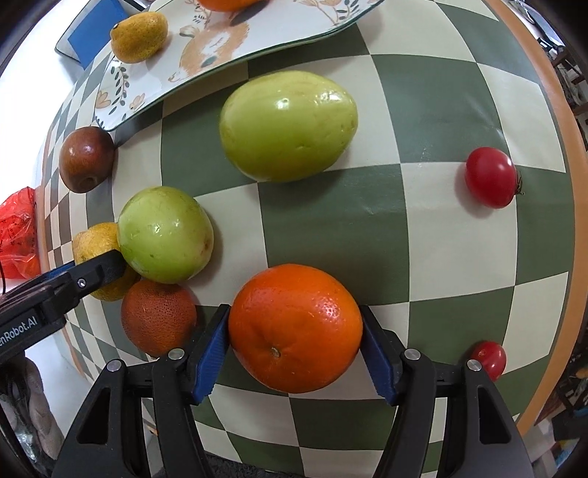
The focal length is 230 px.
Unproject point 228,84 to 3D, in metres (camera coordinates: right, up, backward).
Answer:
(-0.044, 0.106, -0.125)

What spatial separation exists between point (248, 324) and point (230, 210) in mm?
73

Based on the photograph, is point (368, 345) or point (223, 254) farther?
point (223, 254)

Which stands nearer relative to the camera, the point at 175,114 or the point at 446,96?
the point at 446,96

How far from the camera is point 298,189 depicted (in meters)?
0.121

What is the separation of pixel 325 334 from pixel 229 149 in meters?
0.081

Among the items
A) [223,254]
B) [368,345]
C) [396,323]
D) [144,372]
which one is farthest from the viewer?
[223,254]

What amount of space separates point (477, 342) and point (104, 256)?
0.784 feet

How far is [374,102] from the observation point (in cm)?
10.4

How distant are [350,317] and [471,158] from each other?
98mm

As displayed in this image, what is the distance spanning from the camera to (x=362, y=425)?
0.124 metres

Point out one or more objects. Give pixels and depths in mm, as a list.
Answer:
- orange [295,327]: 78 mm

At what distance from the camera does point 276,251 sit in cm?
12.8

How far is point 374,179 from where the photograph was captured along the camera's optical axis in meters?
0.110

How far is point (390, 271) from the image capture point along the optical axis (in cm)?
11.2

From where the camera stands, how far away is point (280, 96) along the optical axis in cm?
7.2

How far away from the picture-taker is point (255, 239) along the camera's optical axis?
130mm

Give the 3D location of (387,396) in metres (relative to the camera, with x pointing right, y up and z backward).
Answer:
(0.032, -0.053, -0.059)
